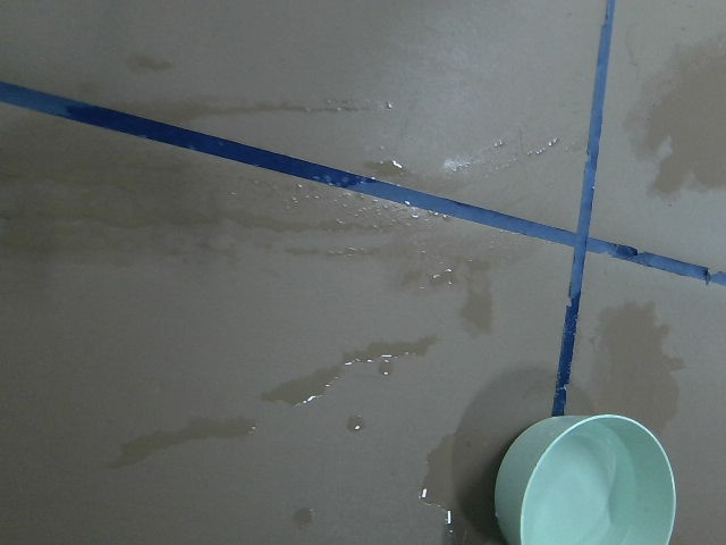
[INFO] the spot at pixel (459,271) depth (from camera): 33.9 cm
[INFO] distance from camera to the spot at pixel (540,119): 36.2 cm
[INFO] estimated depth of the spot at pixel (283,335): 30.0 cm
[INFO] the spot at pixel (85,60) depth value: 26.8 cm
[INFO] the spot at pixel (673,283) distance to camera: 40.0 cm
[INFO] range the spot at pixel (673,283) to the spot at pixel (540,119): 16.5 cm
